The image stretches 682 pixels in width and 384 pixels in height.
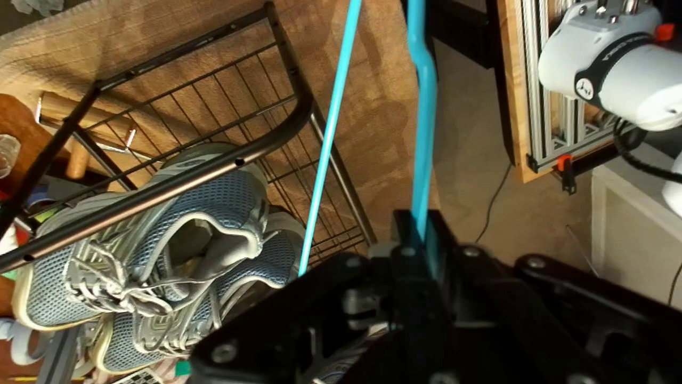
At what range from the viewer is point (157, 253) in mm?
310

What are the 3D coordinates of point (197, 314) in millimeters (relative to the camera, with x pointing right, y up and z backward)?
(-131, -109, -351)

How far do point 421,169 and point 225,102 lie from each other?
560 mm

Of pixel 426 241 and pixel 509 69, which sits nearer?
pixel 426 241

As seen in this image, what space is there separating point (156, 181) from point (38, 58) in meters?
0.40

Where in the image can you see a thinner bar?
[331,128]

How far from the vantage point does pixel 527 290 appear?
99mm

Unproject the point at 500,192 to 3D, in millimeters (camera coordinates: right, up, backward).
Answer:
(855, 3, -2137)

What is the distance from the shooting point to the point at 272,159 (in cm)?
74.0

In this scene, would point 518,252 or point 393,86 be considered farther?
point 518,252

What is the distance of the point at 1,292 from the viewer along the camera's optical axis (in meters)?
0.77

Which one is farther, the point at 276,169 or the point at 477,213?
the point at 477,213

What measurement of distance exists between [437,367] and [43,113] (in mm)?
708

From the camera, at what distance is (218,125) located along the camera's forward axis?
668 mm

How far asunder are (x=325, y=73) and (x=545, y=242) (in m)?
2.35

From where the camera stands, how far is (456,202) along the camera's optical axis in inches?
82.69

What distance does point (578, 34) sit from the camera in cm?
70.5

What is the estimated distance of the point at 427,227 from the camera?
0.15m
